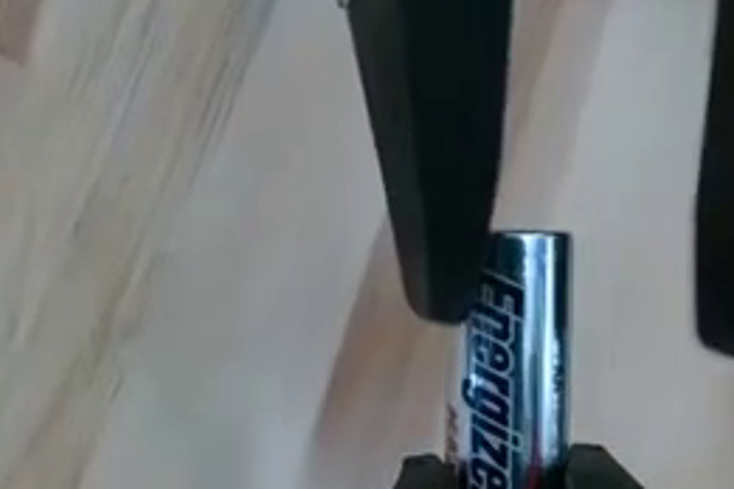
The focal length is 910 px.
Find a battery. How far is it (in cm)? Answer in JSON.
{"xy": [504, 400], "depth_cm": 9.8}
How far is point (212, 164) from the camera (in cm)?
21.8
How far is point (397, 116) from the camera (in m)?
0.087
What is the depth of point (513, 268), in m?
0.097
